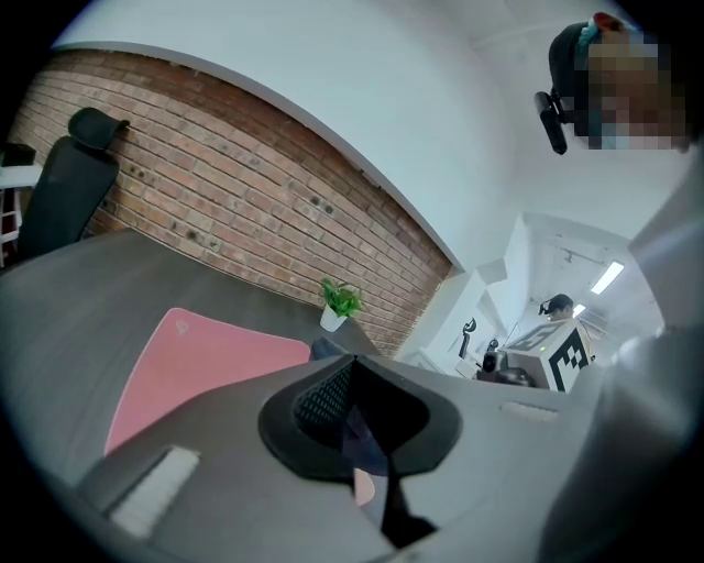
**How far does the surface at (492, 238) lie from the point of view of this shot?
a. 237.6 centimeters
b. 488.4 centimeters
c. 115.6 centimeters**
c.

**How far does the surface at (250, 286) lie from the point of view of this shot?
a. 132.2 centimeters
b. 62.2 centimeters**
b.

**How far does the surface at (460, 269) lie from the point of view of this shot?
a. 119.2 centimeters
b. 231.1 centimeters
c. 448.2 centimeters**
a.

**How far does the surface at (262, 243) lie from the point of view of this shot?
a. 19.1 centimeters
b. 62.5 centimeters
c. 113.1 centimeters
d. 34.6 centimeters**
b.

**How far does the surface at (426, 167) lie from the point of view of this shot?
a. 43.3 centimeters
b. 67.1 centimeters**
b.

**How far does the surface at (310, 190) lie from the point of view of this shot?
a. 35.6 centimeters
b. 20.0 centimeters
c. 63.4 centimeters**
c.

